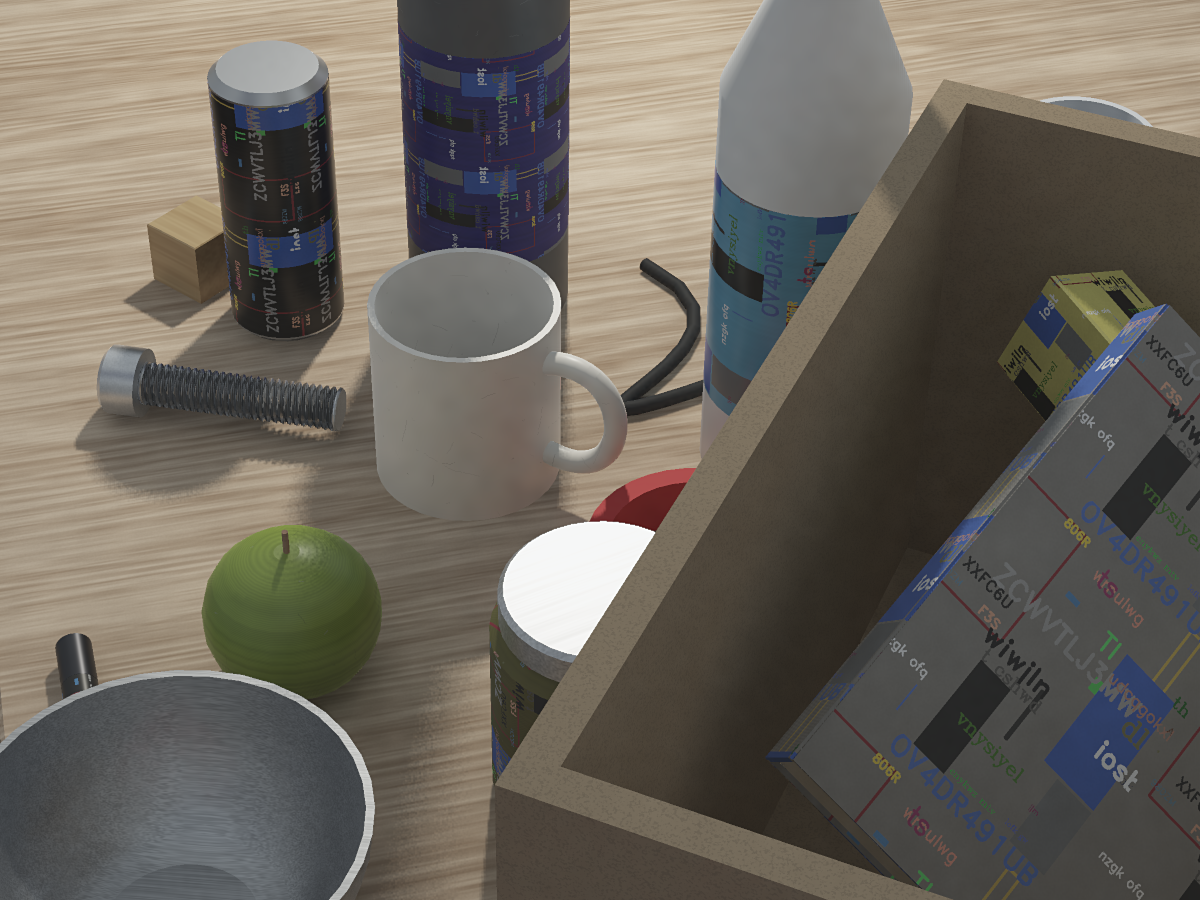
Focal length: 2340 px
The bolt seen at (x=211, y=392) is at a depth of 1.031 m.
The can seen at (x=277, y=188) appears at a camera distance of 1.036 m.
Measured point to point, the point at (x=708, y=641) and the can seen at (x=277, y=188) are 0.412 m apart.
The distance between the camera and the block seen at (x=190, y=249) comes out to 1.098 m.
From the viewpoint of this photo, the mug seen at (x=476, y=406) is 0.960 m away.
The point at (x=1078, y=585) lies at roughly 0.743 m from the camera.
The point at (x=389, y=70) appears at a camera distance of 1.284 m.
